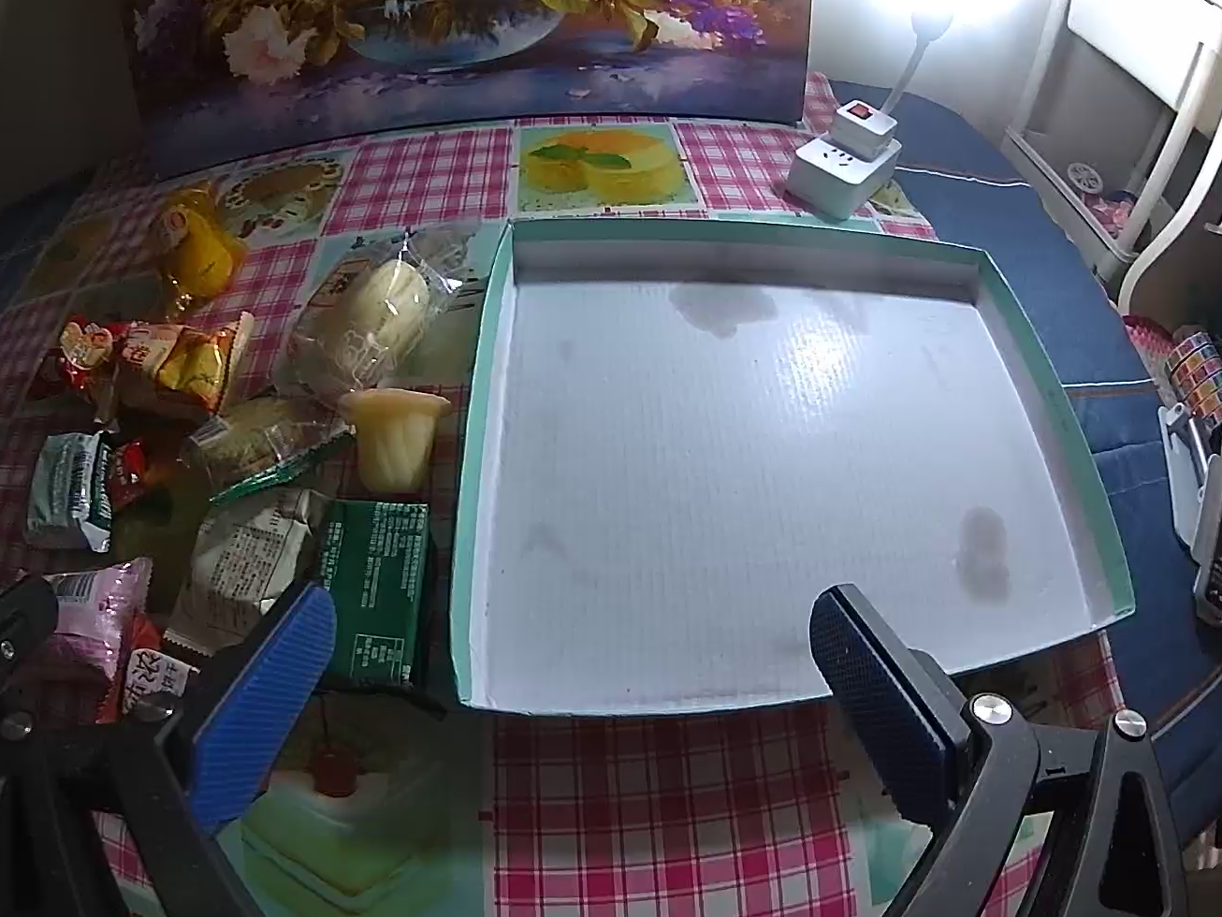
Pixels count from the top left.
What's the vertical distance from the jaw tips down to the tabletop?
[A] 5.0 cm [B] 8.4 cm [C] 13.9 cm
[B]
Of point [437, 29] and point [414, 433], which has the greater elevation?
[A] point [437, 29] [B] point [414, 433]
[A]
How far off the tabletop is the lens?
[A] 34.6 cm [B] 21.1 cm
[B]
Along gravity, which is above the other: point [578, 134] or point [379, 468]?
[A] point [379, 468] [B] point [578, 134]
[A]
